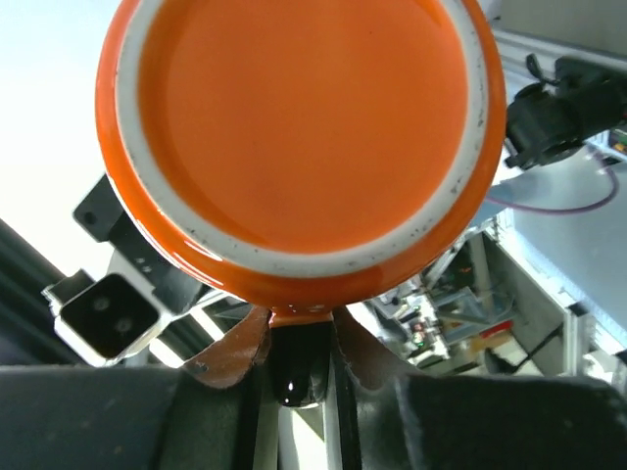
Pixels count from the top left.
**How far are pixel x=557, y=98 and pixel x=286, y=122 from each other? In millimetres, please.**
488 millimetres

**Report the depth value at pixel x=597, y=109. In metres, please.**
0.446 metres

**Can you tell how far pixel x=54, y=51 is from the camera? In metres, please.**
0.594 metres

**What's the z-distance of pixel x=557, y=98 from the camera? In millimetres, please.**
460 millimetres

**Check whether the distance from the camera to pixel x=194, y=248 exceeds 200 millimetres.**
No

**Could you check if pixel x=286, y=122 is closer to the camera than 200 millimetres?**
Yes

